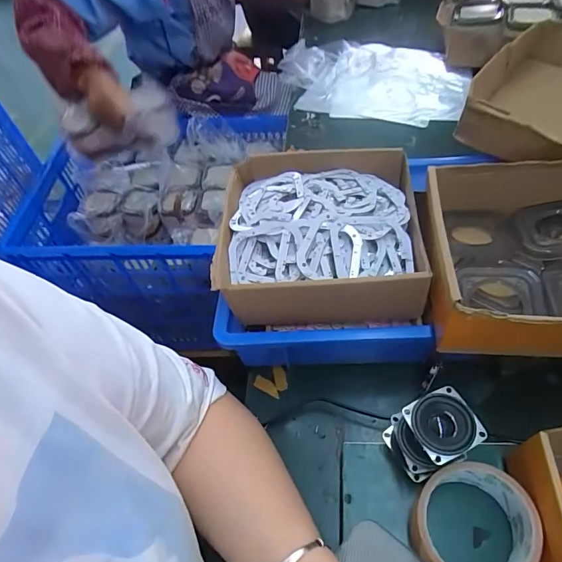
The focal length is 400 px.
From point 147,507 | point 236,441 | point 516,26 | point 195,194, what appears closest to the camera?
point 147,507

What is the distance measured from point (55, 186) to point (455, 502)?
109.5 cm

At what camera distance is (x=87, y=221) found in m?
0.918

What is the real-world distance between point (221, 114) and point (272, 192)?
0.695 meters

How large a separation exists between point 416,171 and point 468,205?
97 millimetres

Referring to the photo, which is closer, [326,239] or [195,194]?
[326,239]

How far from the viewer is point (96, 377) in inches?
10.05

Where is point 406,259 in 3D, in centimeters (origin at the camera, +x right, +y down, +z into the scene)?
(13.3, -2.0, 41.0)

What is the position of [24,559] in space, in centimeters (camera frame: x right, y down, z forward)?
(-12.0, 13.2, 18.3)

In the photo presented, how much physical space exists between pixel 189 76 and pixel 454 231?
32.62 inches

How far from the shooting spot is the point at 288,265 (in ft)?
1.345

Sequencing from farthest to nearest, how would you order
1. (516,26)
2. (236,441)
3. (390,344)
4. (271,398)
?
1. (516,26)
2. (271,398)
3. (390,344)
4. (236,441)

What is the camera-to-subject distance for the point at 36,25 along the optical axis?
2.543ft

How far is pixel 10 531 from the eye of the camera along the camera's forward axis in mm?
183

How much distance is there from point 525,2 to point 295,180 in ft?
2.082

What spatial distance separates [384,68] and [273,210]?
0.560m

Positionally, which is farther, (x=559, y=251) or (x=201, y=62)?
(x=201, y=62)

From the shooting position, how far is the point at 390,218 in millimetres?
431

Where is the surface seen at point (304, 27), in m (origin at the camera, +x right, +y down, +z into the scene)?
(0.071, -0.632, 1.092)

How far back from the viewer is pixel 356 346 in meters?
0.392

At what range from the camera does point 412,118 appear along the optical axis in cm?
73.2

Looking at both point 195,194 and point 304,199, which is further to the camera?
point 195,194

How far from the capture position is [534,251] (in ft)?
1.293
